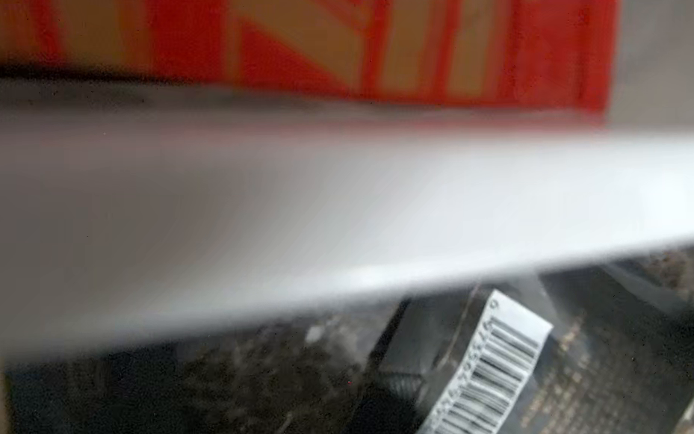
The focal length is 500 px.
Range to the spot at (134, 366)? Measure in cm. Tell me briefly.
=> The z-distance from the camera to the spot at (134, 366) is 8 cm.
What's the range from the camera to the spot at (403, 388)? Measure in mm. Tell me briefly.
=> The camera sees the spot at (403, 388) at a depth of 95 mm.
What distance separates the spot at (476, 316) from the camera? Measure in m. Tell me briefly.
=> From the lens, the spot at (476, 316) is about 0.10 m away.
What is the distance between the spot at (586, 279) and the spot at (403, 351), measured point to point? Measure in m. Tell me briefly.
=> The real-world distance between the spot at (586, 279) and the spot at (403, 351) is approximately 0.05 m.
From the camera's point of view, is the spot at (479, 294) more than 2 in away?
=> Yes
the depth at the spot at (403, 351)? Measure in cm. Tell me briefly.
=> From the lens, the spot at (403, 351) is about 9 cm away.
